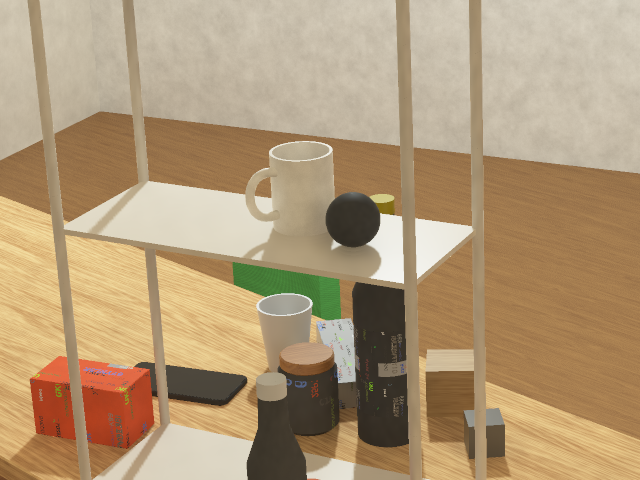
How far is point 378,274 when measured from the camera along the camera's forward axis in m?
1.656

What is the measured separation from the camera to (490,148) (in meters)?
5.561

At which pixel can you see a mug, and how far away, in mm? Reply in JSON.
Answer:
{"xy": [296, 188], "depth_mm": 1743}

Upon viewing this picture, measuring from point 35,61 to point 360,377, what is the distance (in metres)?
0.543

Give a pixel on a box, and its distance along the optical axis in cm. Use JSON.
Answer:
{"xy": [104, 402], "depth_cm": 200.9}

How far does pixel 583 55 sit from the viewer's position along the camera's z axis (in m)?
5.295

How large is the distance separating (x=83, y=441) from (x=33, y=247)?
2.660 ft

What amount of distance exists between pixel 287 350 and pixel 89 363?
24.9cm

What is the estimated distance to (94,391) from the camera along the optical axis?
6.592ft

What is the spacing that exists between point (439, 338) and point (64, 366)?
2.269 metres

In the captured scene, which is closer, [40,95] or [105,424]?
[40,95]

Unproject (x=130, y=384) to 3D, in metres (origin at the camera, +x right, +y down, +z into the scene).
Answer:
(-0.227, 0.173, 2.014)

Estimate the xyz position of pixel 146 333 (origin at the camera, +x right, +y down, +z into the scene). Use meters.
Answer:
(-0.241, 0.130, 2.335)

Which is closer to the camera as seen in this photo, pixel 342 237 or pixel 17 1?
pixel 342 237

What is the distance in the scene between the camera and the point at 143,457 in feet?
6.518

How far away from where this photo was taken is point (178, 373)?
2.192 m

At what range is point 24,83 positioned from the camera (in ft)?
19.140

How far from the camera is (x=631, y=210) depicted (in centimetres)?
503.8

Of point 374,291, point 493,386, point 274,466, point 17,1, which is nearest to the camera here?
point 274,466
